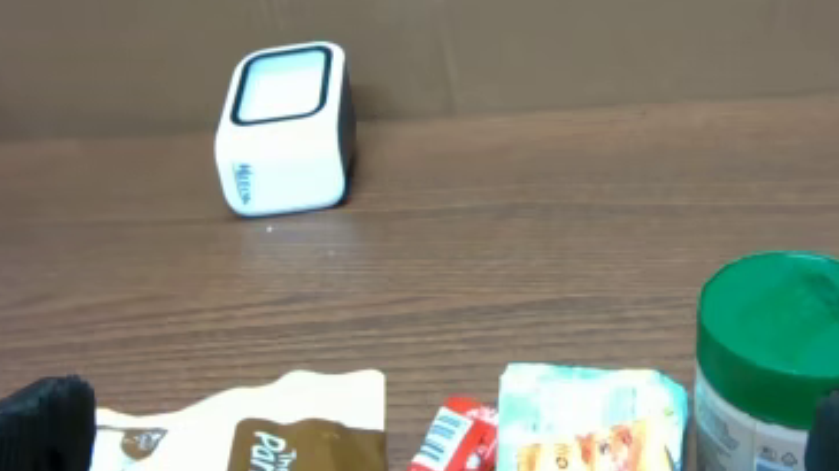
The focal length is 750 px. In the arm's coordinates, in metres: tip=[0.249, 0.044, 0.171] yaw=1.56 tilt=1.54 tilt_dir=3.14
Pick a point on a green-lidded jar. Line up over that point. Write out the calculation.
Green-lidded jar: pixel (801, 318)
Where the gripper would land: below the image
Gap right in the image ~ 0.101 m
Gap up in the image ~ 0.128 m
Image right, in the arm's axes = (cos(yaw), sin(yaw)) = (cos(1.56), sin(1.56)) = (0.011, 1.000)
Image up, in the arm's axes = (-sin(yaw), cos(yaw)) = (-1.000, 0.011)
Move = gap right * image right + gap up * image up = 0.101 * (0.011, 1.000) + 0.128 * (-1.000, 0.011) = (-0.127, 0.102) m
Goal = tip + move = (0.249, 0.044) + (-0.127, 0.102) = (0.122, 0.146) m
Length of the move = sqrt((-0.127)**2 + 0.102**2) = 0.163 m
Lined up to begin with (within 0.02 m)? 0.163 >= 0.02, so no
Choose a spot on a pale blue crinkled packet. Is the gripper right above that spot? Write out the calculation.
Pale blue crinkled packet: pixel (562, 400)
Where the gripper would land: below the image
Gap right in the image ~ 0.019 m
Gap up in the image ~ 0.159 m
Image right, in the arm's axes = (cos(yaw), sin(yaw)) = (cos(1.56), sin(1.56)) = (0.011, 1.000)
Image up, in the arm's axes = (-sin(yaw), cos(yaw)) = (-1.000, 0.011)
Move = gap right * image right + gap up * image up = 0.019 * (0.011, 1.000) + 0.159 * (-1.000, 0.011) = (-0.159, 0.021) m
Goal = tip + move = (0.249, 0.044) + (-0.159, 0.021) = (0.090, 0.065) m
Length of the move = sqrt((-0.159)**2 + 0.021**2) = 0.160 m
Lined up (within 0.02 m)? 0.160 >= 0.02, so no
